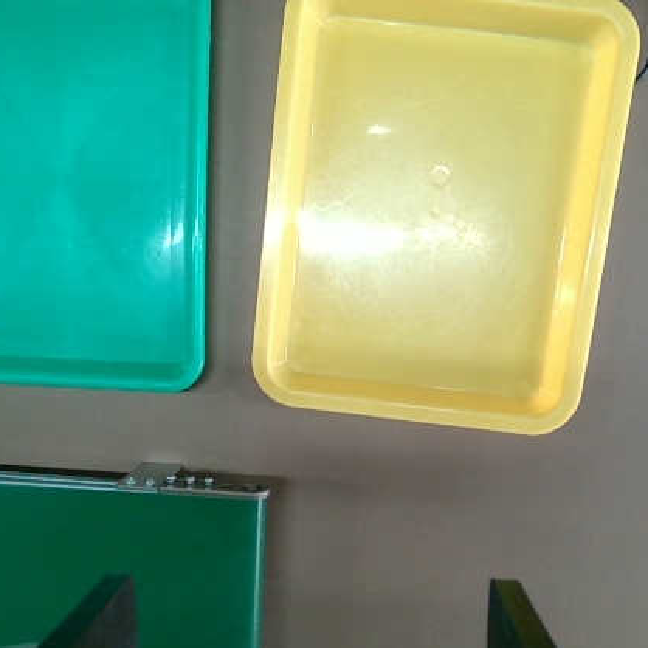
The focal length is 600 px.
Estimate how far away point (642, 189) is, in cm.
48.2
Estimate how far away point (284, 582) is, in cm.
53.5
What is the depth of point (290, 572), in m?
0.534
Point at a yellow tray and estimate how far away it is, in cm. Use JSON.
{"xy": [451, 130], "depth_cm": 47.7}
